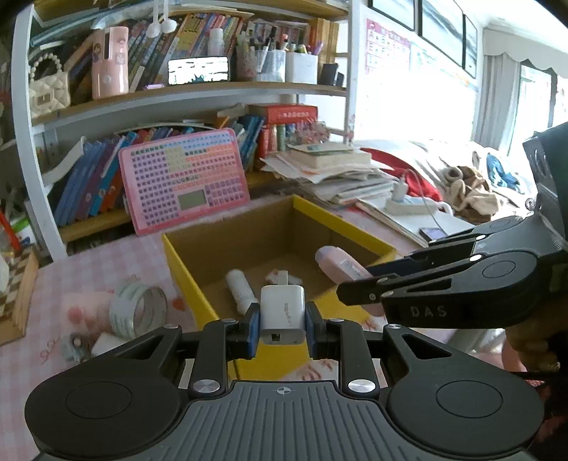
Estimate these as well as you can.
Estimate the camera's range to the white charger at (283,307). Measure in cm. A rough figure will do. about 14 centimetres
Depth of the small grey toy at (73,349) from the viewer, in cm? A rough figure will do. about 23 centimetres
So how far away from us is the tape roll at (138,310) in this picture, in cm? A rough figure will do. about 29 centimetres
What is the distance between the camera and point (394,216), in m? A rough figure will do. about 0.66 metres
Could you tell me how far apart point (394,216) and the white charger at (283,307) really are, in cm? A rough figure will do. about 61 centimetres
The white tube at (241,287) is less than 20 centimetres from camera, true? no
